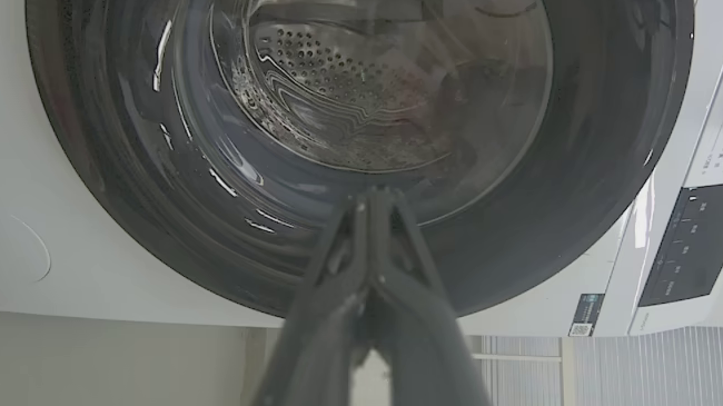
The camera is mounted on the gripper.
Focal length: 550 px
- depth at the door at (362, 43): 48 cm.
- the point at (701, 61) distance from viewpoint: 42 cm.
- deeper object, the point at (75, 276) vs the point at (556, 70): The point at (75, 276).
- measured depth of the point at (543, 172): 46 cm.
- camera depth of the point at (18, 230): 58 cm.
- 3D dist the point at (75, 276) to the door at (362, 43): 40 cm.
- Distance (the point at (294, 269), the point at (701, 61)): 39 cm.
